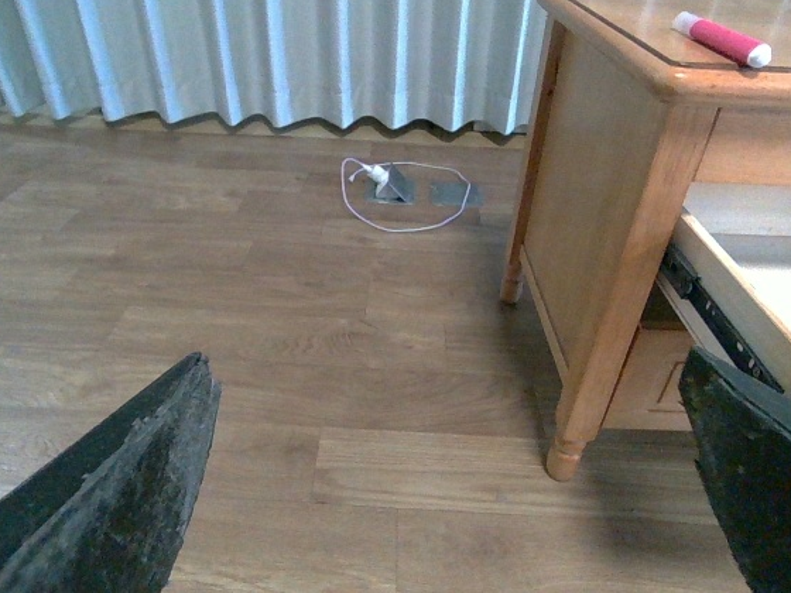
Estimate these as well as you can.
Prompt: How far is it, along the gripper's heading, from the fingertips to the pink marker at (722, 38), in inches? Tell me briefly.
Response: The approach depth from the fingertips to the pink marker at (722, 38) is about 14.0 in.

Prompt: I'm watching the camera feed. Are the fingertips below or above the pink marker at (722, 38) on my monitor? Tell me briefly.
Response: The fingertips appear below the pink marker at (722, 38) in the frame.

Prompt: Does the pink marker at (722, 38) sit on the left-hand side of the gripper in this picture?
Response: No.

